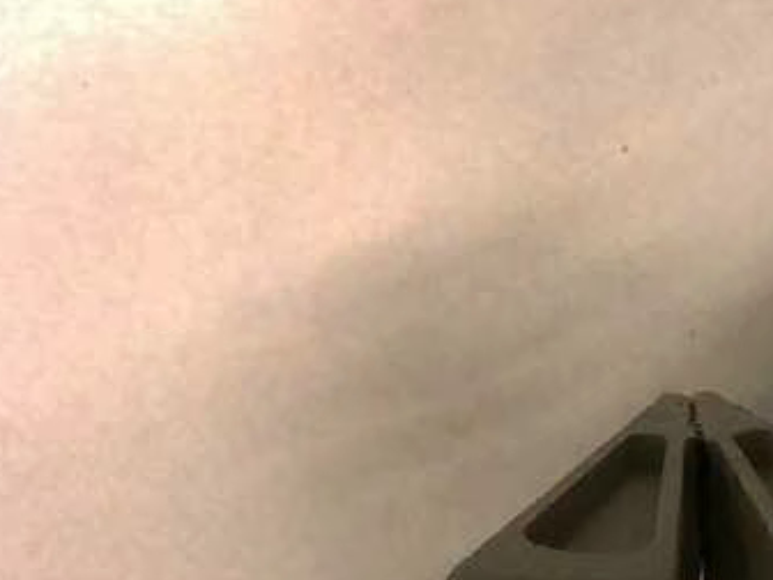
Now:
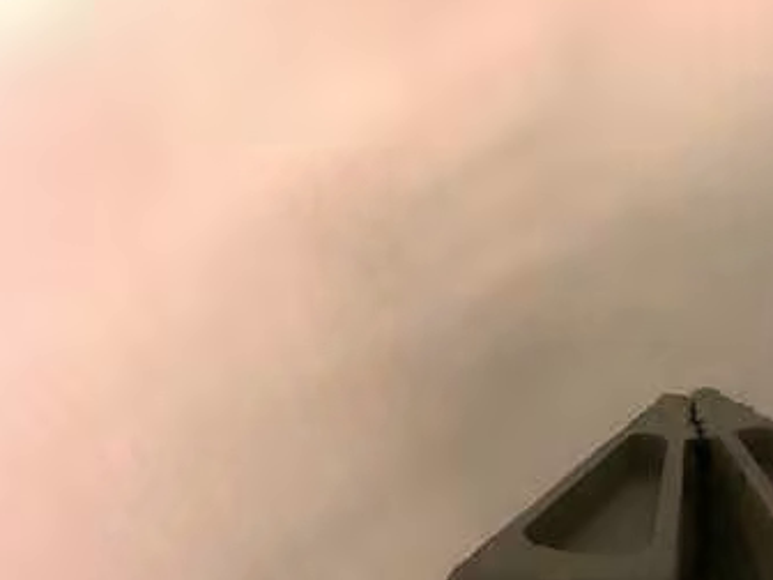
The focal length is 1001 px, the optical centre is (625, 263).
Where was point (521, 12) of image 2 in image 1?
[721, 122]
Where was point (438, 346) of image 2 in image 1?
[584, 423]
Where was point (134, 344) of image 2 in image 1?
[294, 376]
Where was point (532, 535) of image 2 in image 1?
on the gripper
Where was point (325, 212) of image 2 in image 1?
[505, 278]
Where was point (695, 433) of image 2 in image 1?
on the gripper
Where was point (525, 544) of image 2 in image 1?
on the gripper
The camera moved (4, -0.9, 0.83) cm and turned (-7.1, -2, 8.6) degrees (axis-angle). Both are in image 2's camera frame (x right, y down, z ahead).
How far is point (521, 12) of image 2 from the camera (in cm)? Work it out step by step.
Match in image 1: (721, 122)
Lens distortion: small
Corrected for the turn = (721, 122) rotated by (7.1, 2, -8.6) degrees = (727, -24)
Disparity in x = 727 − 521 = 206 px
Pixels from centre = 727 − 625 = 102 px
Depth = (focal length × move right − pixels from centre × move ahead) / disparity = (1001 × 4 − 102 × 0.83) / 206 = (4004 − 84.66) / 206 = 3919.34 / 206 = 19.0 cm
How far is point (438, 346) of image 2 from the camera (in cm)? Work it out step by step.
Match in image 1: (584, 423)
Lens distortion: small
Corrected for the turn = (584, 423) rotated by (7.1, 2, -8.6) degrees = (634, 300)
Disparity in x = 634 − 438 = 196 px
Pixels from centre = 634 − 625 = 9 px
Depth = (focal length × move right − pixels from centre × move ahead) / disparity = (1001 × 4 − 9 × 0.83) / 196 = (4004 − 7.47) / 196 = 3996.53 / 196 = 20.4 cm
